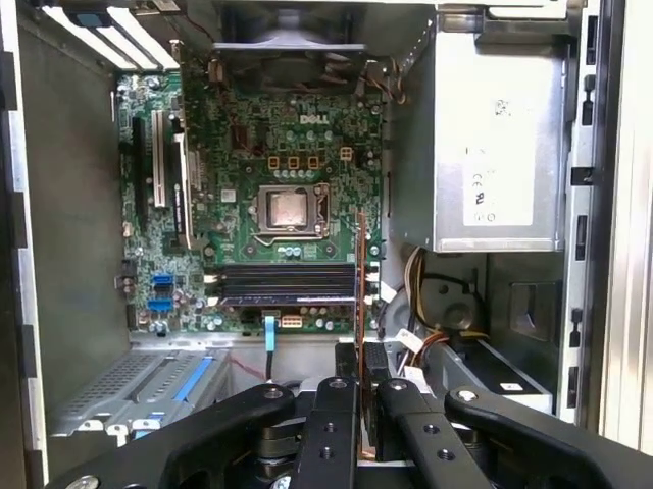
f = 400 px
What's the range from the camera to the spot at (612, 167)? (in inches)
9.0 in.
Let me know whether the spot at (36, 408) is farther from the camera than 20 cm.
Yep.
